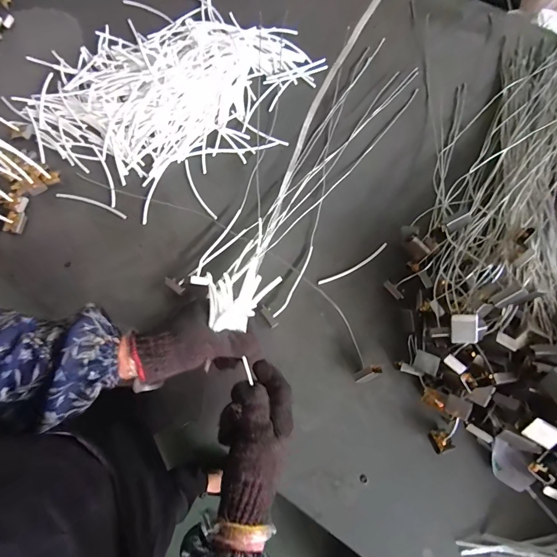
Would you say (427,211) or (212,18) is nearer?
(427,211)

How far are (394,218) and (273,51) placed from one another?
0.406m

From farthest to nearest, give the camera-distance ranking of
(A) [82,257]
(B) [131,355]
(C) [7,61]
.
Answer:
(C) [7,61] → (A) [82,257] → (B) [131,355]

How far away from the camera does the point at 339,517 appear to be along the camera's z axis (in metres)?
0.420

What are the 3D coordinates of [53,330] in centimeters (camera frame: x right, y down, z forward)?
(-21.6, 5.0, 31.1)

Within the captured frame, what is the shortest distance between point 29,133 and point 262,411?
2.054ft

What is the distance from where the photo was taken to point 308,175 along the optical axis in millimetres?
551

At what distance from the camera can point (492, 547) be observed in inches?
15.61

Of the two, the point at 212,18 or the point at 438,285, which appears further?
the point at 212,18

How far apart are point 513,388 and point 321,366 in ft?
0.751

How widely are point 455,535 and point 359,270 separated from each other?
362 millimetres

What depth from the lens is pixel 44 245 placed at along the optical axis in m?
0.539

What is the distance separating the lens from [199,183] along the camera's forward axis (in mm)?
557

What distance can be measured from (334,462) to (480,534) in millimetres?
193

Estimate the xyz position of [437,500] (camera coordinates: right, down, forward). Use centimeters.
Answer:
(20.4, 28.5, 41.7)

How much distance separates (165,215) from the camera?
53.8 centimetres

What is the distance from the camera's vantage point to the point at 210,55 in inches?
23.72

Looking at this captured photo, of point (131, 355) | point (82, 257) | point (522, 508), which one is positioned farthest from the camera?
point (82, 257)

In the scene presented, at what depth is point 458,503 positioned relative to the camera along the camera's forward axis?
0.414m

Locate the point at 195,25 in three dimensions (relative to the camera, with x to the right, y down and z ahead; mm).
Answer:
(-165, -505, 648)

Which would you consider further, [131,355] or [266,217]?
[266,217]

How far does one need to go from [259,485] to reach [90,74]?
0.722m

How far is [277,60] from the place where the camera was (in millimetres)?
630
